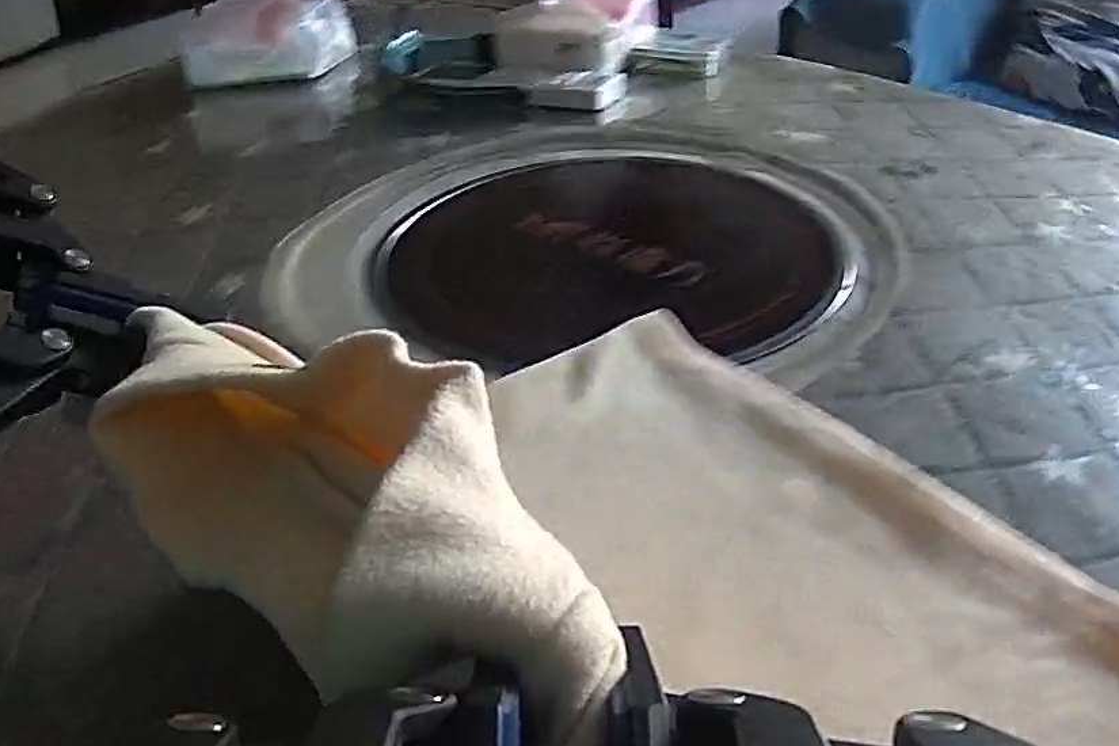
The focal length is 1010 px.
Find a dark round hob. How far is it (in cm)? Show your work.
Location: (548, 254)
Edge pixels: (374, 270), (849, 249)
Span in pixels = sqrt((849 - 374)**2 + (270 - 249)**2) = 475 px
Real span ~ 24.3 cm
Depth = focal length * real span / span in pixels = 1010 * 24.3 / 475 = 51.7 cm
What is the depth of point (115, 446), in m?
0.218
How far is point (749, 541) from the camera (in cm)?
32.1
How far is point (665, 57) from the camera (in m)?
0.723
